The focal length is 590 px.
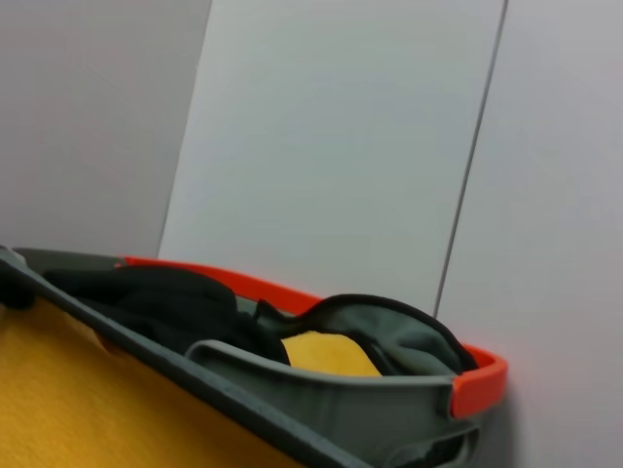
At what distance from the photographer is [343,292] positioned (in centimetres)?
57.8

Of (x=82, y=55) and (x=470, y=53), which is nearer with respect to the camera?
(x=470, y=53)

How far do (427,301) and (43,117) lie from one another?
45.3 cm

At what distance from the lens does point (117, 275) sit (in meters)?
0.43

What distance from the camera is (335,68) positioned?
61.5 cm

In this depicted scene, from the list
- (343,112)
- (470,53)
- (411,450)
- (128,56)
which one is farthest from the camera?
(128,56)

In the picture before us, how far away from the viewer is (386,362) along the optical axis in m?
0.49

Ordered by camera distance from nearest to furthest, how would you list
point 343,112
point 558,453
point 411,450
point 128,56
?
point 411,450 < point 558,453 < point 343,112 < point 128,56

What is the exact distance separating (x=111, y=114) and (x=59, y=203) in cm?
11.8

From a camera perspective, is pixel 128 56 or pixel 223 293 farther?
pixel 128 56

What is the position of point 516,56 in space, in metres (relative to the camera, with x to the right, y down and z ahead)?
(0.165, -0.150, 0.493)

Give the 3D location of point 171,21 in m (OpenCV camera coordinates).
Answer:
(-0.177, -0.260, 0.721)

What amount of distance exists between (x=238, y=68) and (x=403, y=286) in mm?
347

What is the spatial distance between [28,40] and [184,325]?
1.404 ft

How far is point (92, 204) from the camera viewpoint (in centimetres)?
70.0

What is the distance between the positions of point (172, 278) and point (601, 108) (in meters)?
0.35

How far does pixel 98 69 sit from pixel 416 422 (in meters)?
0.54

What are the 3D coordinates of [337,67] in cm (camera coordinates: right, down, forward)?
(2.0, -17.5, 61.3)

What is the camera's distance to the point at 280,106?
65.8cm

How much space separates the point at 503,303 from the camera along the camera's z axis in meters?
0.47

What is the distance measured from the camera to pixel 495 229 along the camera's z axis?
0.49 metres

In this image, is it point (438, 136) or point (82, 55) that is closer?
point (438, 136)

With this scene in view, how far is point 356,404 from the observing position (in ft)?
0.96
